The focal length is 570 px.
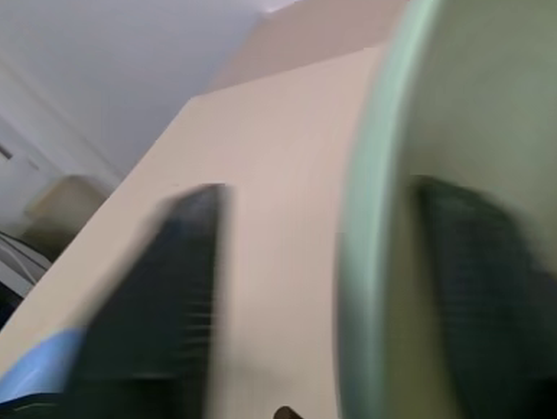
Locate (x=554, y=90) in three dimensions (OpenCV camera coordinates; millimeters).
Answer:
(71, -31, 145)

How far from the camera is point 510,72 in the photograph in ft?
0.43

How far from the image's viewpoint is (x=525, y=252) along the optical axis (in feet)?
0.25

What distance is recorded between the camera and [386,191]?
0.263 feet

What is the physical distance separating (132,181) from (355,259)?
749 millimetres

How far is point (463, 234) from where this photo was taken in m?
0.08

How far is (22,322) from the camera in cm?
70.3

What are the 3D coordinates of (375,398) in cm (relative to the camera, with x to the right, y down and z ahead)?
(1.2, 2.4, 7.5)

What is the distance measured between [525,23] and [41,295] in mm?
707

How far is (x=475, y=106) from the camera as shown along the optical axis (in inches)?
4.86

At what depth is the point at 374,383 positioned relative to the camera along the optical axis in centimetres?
7.5

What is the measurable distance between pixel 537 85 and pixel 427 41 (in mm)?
68

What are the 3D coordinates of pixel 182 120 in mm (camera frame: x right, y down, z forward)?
(-139, -130, 822)

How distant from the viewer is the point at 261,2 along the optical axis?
885mm

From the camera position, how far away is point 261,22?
904mm
